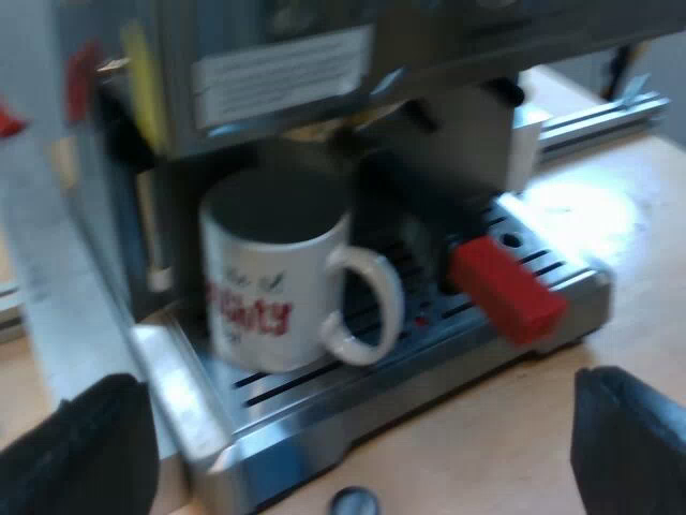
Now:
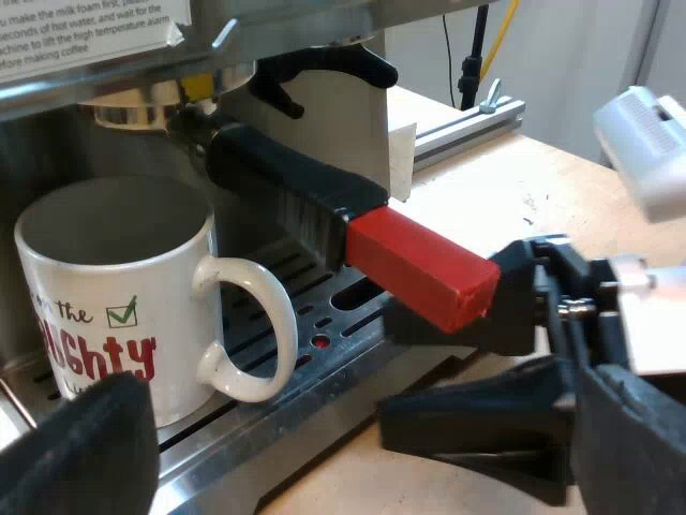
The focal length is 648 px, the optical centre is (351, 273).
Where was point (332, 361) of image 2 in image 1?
[428, 339]
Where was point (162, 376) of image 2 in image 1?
[292, 333]
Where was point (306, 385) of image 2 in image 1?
[402, 356]
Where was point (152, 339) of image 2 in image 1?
[290, 304]
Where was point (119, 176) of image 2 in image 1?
[278, 165]
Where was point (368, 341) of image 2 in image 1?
[460, 326]
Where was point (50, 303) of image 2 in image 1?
[220, 265]
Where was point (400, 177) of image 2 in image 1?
[519, 171]
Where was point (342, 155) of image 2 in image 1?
[465, 154]
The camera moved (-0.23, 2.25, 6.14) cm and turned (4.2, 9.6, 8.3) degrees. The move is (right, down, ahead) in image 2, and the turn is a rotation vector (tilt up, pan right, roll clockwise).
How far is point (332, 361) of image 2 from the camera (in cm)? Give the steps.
Same point in image 1: (428, 339)
Lens distortion: small
With the camera's turn undone = (428, 339) rotated by (-4.2, -9.6, -8.3) degrees = (332, 383)
Parallax in y = 383 - 361 = 22 px
Pixels from centre = 383 - 273 = 110 px
Depth = (focal length * move down - pixels from centre * move ahead) / parallax = (648 * 2.25 - 110 * 6.14) / 22 = (1458 - 675.4) / 22 = 782.6 / 22 = 35.6 cm
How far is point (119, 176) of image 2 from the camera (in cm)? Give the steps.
Same point in image 1: (278, 165)
Lens distortion: small
With the camera's turn undone = (278, 165) rotated by (-4.2, -9.6, -8.3) degrees = (154, 230)
Parallax in y = 230 - 176 = 54 px
Pixels from centre = 230 - 273 = -43 px
Depth = (focal length * move down - pixels from centre * move ahead) / parallax = (648 * 2.25 - (-43) * 6.14) / 54 = (1458 - (-264.02)) / 54 = 1722.02 / 54 = 31.9 cm
